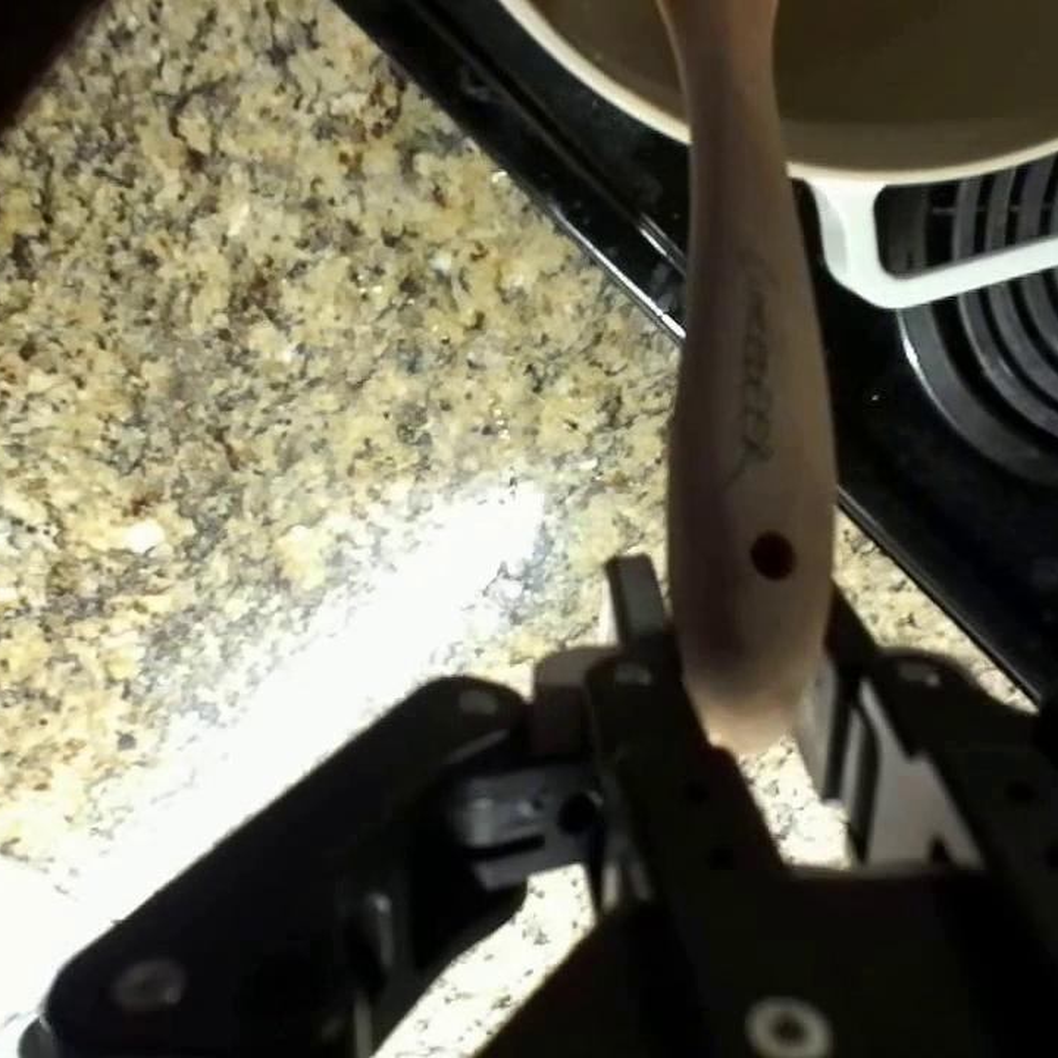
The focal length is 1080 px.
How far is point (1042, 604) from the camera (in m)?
0.455
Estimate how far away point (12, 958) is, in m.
0.743
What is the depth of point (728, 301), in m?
0.153
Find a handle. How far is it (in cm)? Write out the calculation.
Position in the image: (751, 384)
Edges: (679, 376), (826, 373)
Size in pixels = √((826 - 679)² + (376 - 373)²) = 147 px
True size ≈ 2.1 cm
Depth = focal length × true size / size in pixels = 1080 × 2.1 / 147 = 15.4 cm
